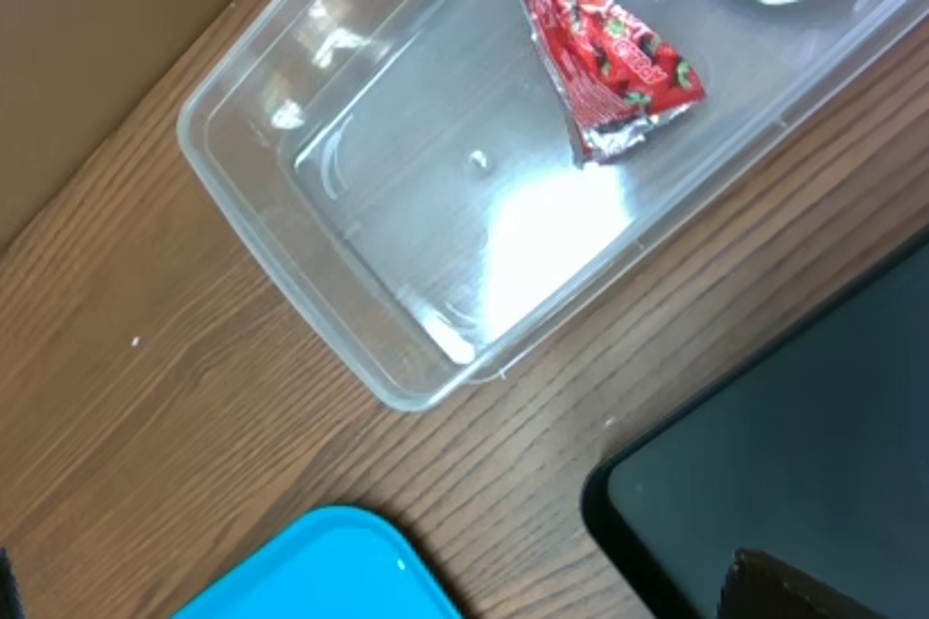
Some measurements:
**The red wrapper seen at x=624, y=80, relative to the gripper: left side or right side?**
Right

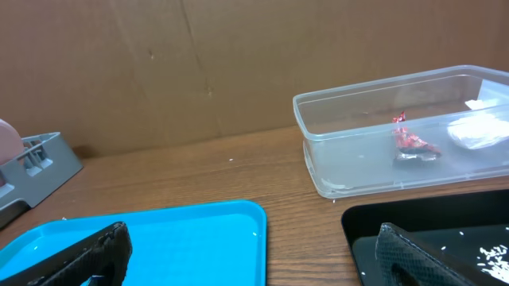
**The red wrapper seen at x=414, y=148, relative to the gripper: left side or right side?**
Right

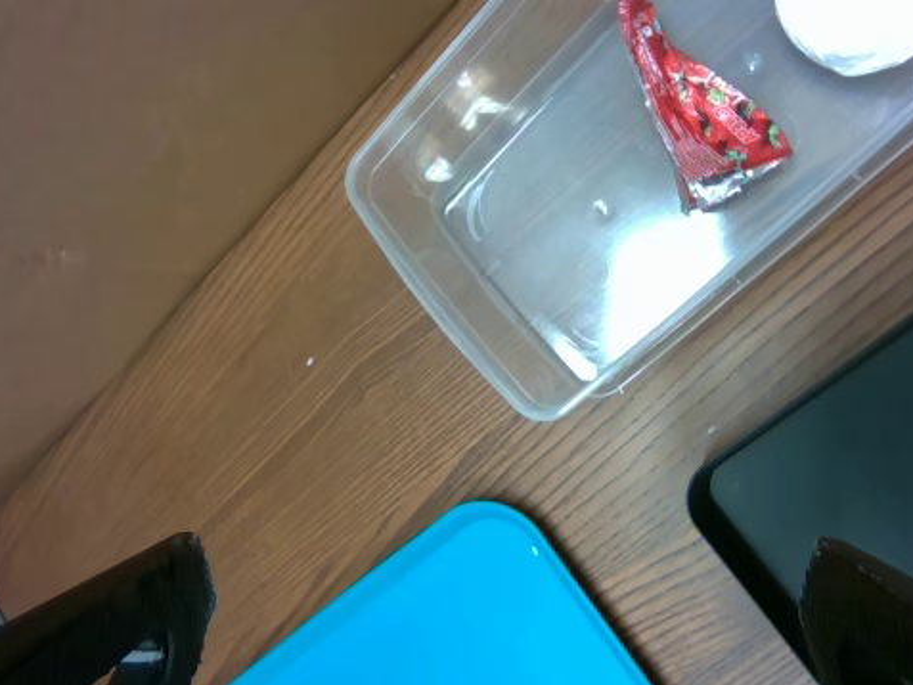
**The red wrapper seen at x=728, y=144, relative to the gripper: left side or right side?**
Right

